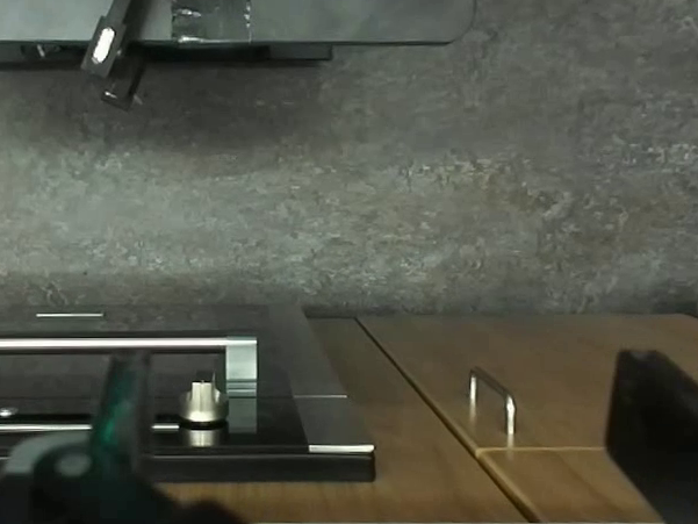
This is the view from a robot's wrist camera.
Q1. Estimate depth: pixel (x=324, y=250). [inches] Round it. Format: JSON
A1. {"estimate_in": 53}

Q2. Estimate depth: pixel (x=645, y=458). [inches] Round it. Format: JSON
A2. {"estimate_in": 6}

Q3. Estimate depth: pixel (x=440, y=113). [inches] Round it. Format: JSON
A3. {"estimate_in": 53}

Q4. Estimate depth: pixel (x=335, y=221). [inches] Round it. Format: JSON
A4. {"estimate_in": 53}

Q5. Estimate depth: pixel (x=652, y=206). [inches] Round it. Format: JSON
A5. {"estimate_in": 56}

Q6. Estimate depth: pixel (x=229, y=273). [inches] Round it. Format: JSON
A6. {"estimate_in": 52}

